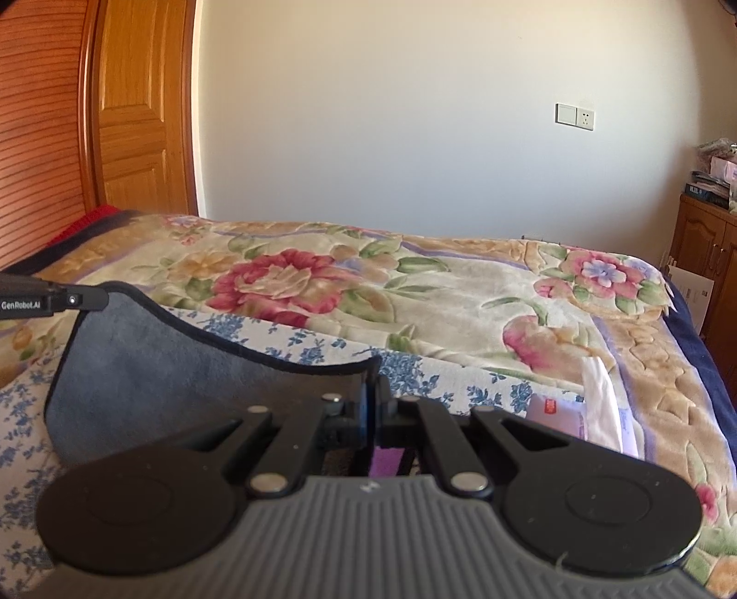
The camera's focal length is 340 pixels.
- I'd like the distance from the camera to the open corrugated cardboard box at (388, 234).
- I can't find the open corrugated cardboard box in this picture.
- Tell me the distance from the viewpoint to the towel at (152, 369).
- From the viewpoint of this photo, the towel at (152, 369) is 20 cm away.
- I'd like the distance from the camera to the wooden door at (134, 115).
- Looking through the camera, the wooden door at (134, 115) is about 114 cm away.
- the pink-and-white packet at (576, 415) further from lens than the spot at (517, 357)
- No
